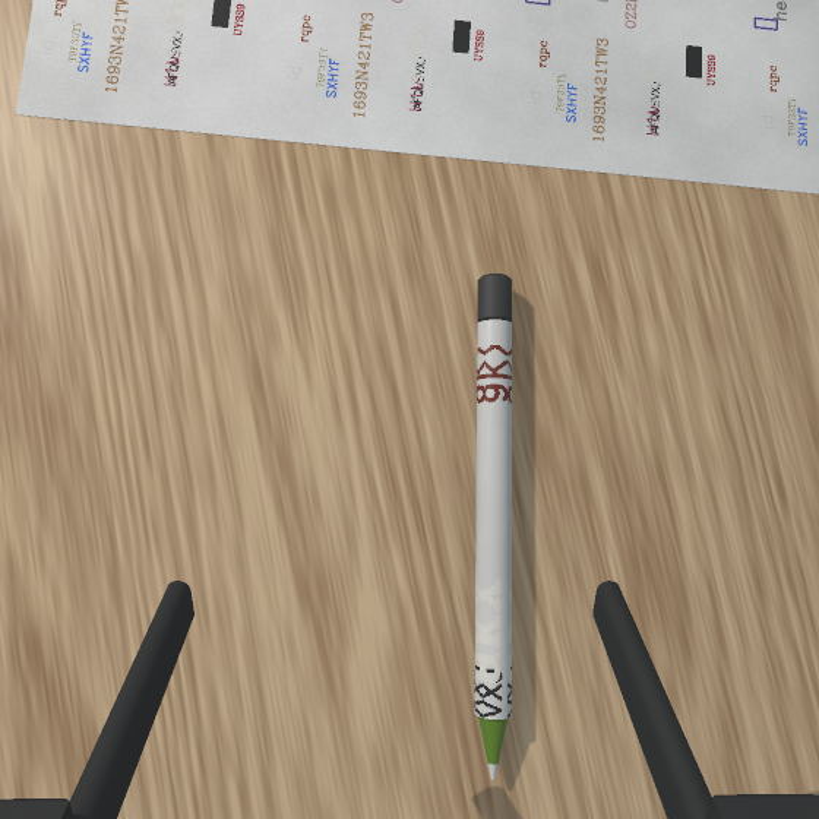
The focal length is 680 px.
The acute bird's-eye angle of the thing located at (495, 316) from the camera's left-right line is 89°.
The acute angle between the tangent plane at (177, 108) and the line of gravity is 90°.
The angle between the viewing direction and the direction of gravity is 8°.
